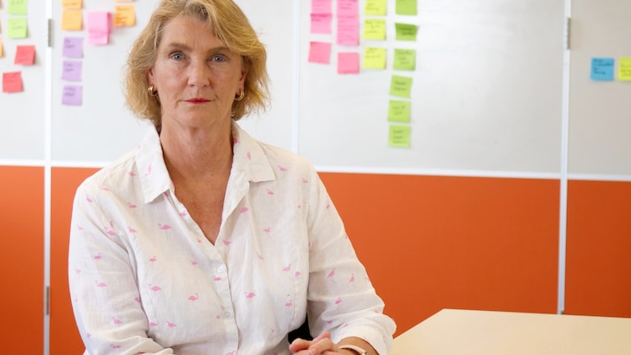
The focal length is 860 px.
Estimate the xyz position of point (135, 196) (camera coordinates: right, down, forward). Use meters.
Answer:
(-0.36, 0.04, 1.71)

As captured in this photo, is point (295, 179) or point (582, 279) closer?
point (295, 179)

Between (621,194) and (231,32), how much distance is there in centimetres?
200

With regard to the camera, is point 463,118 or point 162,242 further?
point 463,118

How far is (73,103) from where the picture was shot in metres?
3.60

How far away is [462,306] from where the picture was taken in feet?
11.1

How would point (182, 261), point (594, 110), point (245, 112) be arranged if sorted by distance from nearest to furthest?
point (182, 261) → point (245, 112) → point (594, 110)

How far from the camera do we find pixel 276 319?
173cm

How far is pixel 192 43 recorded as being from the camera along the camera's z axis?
1788 mm

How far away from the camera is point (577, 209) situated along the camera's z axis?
3281mm

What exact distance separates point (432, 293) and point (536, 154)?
679mm

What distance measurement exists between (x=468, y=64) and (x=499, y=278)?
85cm

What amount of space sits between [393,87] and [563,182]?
754mm

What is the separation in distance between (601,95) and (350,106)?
0.96 m

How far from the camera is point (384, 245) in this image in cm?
342

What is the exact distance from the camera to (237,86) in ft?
6.28

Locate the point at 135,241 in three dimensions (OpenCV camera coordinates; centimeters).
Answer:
(-34, 12, 164)

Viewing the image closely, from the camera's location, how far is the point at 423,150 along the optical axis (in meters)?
3.38

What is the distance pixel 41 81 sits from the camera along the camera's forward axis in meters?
3.63

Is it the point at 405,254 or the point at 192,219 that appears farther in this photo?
the point at 405,254

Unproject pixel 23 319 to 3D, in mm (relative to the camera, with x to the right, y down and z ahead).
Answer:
(-1242, 603, 3661)

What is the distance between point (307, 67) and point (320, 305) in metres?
1.77

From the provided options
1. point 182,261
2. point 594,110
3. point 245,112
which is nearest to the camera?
point 182,261
